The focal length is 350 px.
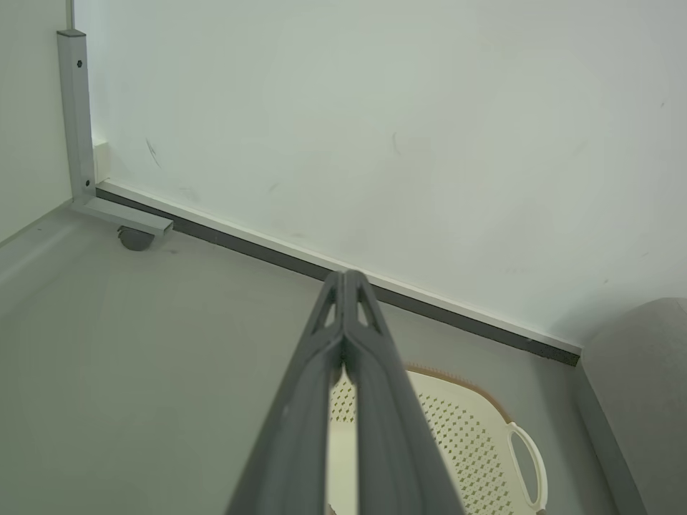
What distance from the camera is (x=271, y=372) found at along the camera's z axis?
0.58 meters

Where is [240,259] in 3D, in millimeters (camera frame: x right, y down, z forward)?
(-225, 5, 762)

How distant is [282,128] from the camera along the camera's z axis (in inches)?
25.10

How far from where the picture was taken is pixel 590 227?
67.6 cm

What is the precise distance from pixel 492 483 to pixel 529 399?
0.32 meters

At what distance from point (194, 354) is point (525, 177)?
0.66 m

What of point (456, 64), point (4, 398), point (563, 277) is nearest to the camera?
point (4, 398)

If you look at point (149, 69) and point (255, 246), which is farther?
point (255, 246)

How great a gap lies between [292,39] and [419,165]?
0.978 ft

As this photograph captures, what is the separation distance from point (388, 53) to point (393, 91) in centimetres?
5.6

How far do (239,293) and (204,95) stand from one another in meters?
0.37

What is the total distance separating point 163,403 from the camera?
0.48 meters

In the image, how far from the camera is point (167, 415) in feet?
1.56

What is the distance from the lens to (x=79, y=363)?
19.08 inches

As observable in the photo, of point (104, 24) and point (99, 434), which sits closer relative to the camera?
point (99, 434)

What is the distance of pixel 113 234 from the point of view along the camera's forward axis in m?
0.69

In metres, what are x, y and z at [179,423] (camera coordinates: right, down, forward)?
(-0.231, 0.234, 0.471)

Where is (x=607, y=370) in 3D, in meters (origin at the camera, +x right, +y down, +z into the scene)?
(0.506, 0.215, 0.644)

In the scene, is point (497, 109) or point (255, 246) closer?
point (497, 109)

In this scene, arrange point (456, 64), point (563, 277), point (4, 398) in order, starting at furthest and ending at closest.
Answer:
point (563, 277), point (456, 64), point (4, 398)

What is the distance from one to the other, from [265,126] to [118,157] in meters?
0.32

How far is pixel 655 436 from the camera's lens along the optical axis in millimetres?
514

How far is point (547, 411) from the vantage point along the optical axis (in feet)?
2.36
